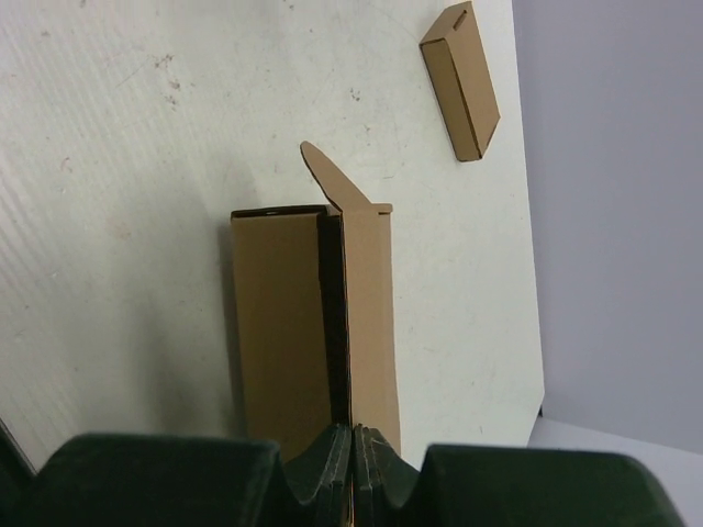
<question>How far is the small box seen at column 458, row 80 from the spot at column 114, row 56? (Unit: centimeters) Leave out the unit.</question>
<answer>31.8</answer>
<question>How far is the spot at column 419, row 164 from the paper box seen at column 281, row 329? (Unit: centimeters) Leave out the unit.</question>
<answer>27.2</answer>
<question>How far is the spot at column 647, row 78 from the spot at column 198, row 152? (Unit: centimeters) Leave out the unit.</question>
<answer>62.5</answer>
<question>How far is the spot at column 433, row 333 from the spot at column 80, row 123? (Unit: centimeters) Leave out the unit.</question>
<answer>36.1</answer>
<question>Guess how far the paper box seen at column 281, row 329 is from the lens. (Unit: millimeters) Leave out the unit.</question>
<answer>179</answer>
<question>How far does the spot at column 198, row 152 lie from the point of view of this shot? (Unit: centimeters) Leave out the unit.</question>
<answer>21.3</answer>
